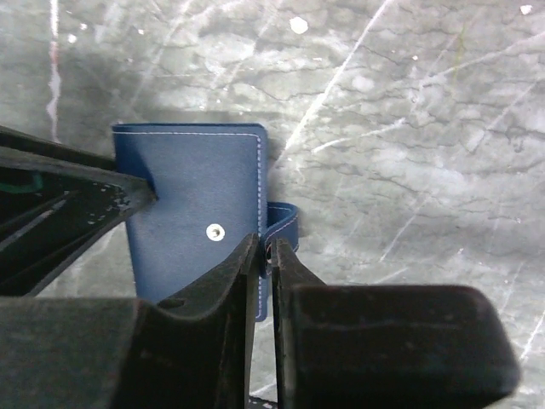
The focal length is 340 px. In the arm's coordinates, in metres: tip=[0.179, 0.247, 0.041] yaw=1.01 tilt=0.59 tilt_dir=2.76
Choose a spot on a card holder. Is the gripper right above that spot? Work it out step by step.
Card holder: pixel (205, 170)
Where the gripper would land: (276, 227)
Gap right in the image ≈ -0.033 m
Gap up in the image ≈ 0.028 m
Image right, in the arm's axes = (cos(yaw), sin(yaw)) = (cos(1.01), sin(1.01)) = (0.532, 0.847)
Image up, in the arm's axes = (-sin(yaw), cos(yaw)) = (-0.847, 0.532)
Move = gap right · image right + gap up · image up = -0.033 · (0.532, 0.847) + 0.028 · (-0.847, 0.532) = (-0.041, -0.013) m
Goal = tip + move = (0.179, 0.247) + (-0.041, -0.013) = (0.138, 0.234) m
Distance to move = √((-0.041)² + (-0.013)²) = 0.043 m
Lined up (within 0.02 m)? 0.043 ≥ 0.02, so no
